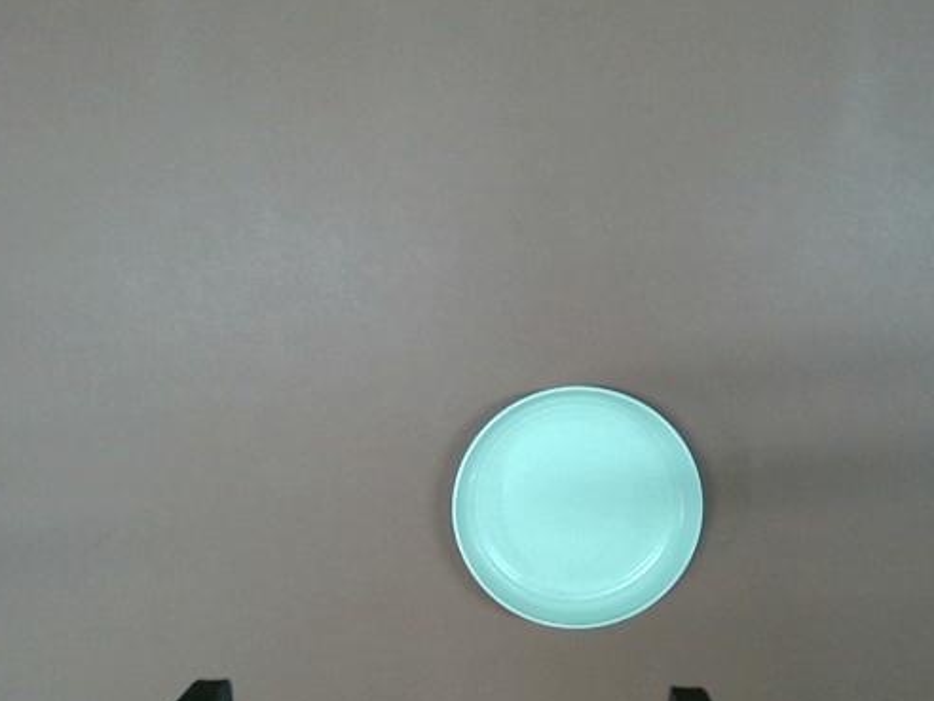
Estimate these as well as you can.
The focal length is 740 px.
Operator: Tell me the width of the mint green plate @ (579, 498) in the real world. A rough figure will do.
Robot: 20 centimetres
